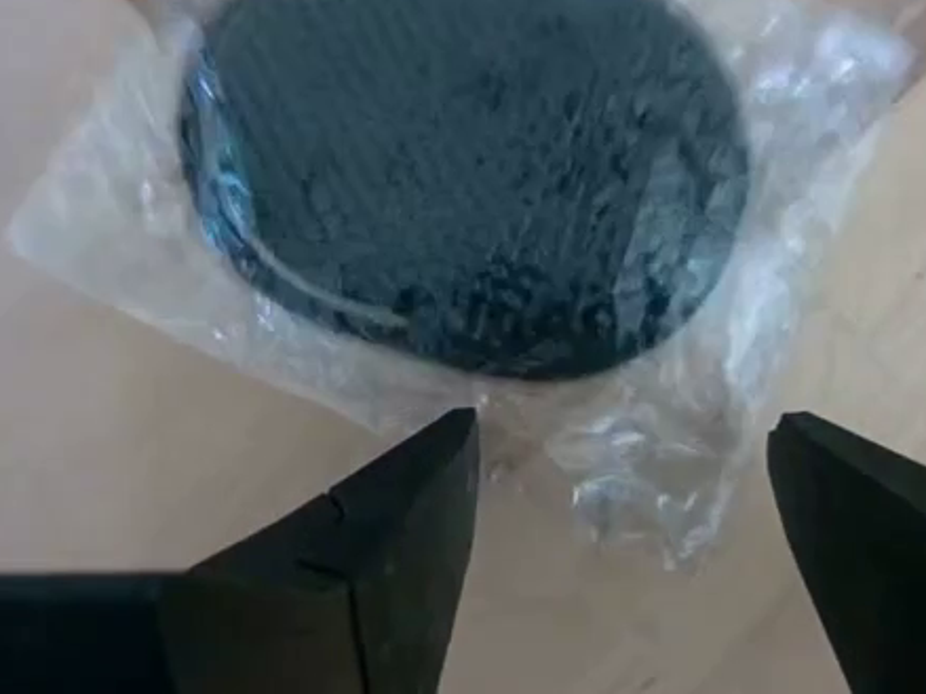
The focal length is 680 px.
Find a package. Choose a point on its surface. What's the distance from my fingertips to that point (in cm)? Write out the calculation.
Where the fingertips would meet: at (623, 435), depth ≈ 10.9 cm
Package: at (448, 176), depth ≈ 11.4 cm
Forward = object depth - fingertip depth = 11.4 - 10.9 = 0.5 cm
Right of the fingertips ≈ -2.9 cm
Down from the fingertips ≈ -4.2 cm
Total distance = √(forward² + right² + down²) = √(0.5² + (-2.9)² + (-4.2)²) = 5.1 cm
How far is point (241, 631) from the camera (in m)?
0.042
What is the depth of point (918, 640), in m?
0.069
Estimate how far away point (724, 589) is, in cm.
11.5
